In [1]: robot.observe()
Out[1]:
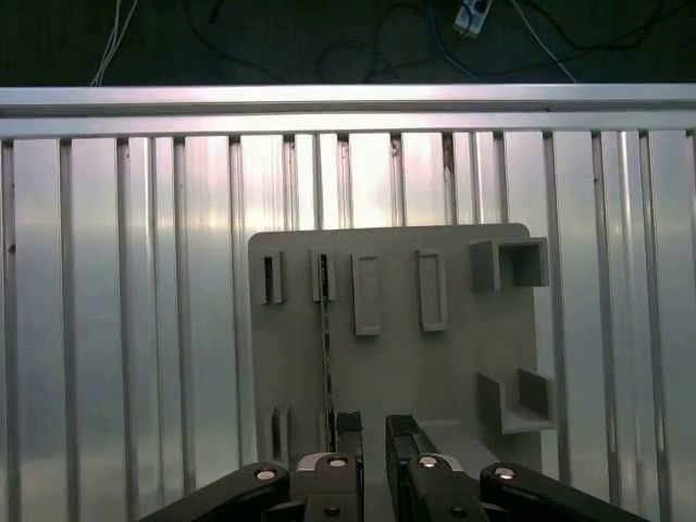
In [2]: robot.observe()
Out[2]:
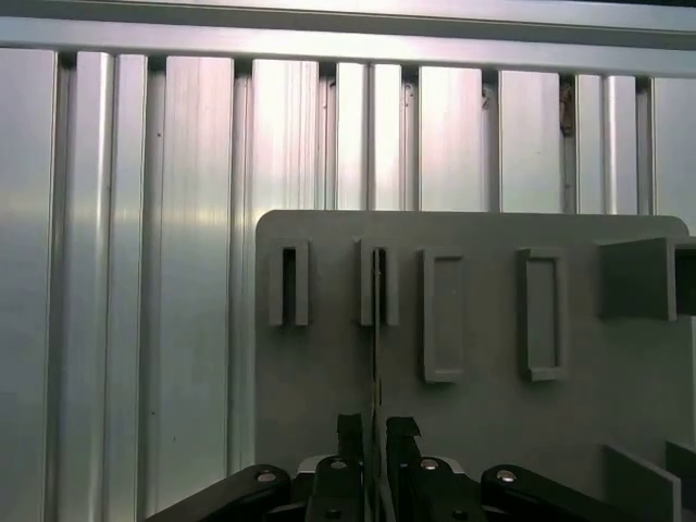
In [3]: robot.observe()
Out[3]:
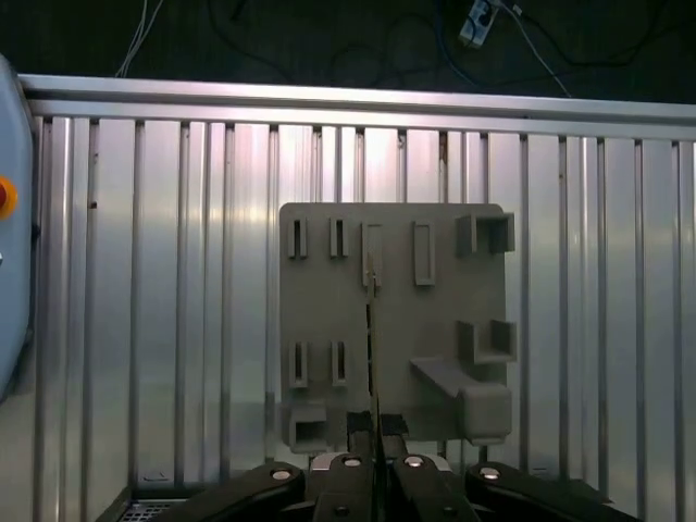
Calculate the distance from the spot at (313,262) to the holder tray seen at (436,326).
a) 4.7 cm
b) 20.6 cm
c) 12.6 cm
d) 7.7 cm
c
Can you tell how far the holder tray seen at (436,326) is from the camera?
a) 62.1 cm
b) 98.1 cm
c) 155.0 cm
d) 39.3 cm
d
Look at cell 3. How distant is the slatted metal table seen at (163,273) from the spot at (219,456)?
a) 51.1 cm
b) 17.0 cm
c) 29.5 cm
b
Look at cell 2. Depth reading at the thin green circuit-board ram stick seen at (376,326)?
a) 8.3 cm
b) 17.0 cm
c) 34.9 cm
b
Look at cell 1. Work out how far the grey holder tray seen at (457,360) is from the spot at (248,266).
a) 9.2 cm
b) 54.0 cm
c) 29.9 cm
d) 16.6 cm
d
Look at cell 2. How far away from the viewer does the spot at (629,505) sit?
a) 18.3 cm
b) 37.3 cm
a
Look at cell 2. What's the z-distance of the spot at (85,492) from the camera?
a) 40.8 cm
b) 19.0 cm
b
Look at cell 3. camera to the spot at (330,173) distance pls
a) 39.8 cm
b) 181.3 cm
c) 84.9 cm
a
